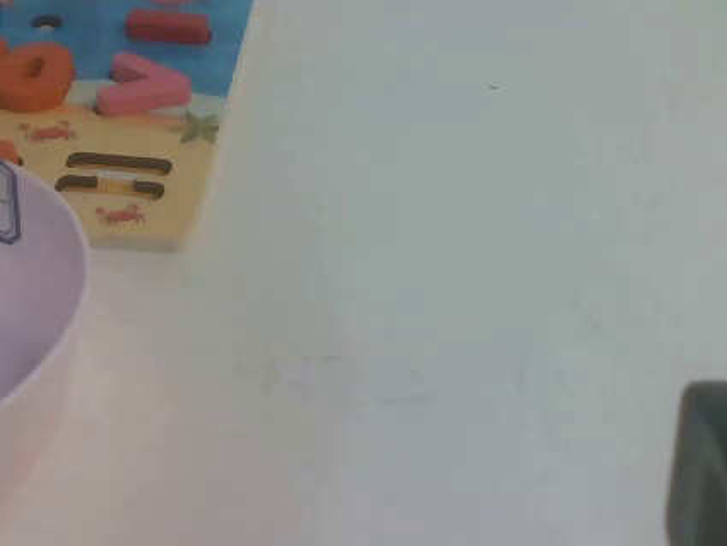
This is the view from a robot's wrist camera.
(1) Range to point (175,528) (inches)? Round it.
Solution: 10 in
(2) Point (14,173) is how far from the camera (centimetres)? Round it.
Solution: 28 cm
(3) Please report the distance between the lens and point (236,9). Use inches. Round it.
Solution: 17 in
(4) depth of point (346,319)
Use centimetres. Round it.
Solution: 31 cm
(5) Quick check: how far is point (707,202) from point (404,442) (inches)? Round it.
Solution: 6 in
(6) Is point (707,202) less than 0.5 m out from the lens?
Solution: yes
